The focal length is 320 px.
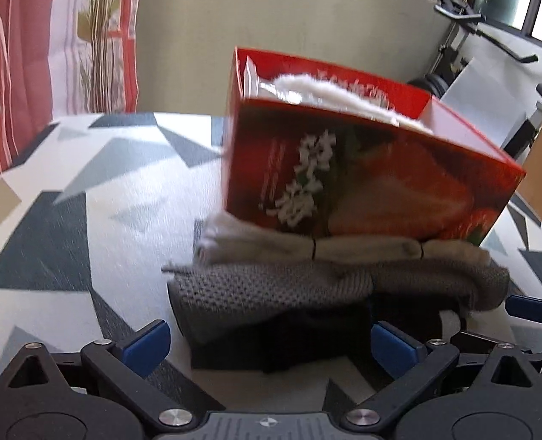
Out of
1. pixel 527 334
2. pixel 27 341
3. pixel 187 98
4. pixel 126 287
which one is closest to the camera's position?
pixel 27 341

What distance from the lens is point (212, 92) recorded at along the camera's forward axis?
1.570 m

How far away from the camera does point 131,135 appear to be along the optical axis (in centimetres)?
41.0

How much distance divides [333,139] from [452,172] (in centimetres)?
12.4

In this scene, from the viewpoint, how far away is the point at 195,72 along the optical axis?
4.850 ft

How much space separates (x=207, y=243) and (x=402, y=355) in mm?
156

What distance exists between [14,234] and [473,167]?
44.2cm

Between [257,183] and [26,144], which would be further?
[26,144]

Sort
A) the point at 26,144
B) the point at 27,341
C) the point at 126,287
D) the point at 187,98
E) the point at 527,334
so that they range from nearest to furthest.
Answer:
the point at 27,341 < the point at 126,287 < the point at 527,334 < the point at 26,144 < the point at 187,98

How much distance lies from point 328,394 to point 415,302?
0.096 metres

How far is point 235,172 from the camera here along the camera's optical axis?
24.0cm

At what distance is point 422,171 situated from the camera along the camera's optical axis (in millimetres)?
253

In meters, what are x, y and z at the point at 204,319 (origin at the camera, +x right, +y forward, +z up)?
(-0.038, 0.170, -0.055)

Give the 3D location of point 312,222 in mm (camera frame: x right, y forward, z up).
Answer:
(37, 280, -2)

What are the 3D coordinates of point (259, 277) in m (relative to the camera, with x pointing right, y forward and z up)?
(-0.007, 0.193, -0.035)

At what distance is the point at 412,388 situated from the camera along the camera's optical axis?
0.215 feet

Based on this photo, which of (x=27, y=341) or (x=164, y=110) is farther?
(x=164, y=110)

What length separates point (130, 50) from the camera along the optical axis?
2.186ft

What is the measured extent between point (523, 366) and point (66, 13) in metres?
0.628

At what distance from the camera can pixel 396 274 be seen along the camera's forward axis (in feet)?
0.768

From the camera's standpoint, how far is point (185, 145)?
0.408 metres

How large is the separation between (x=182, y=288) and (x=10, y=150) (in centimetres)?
36.9

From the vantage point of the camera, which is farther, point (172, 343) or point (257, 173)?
point (257, 173)
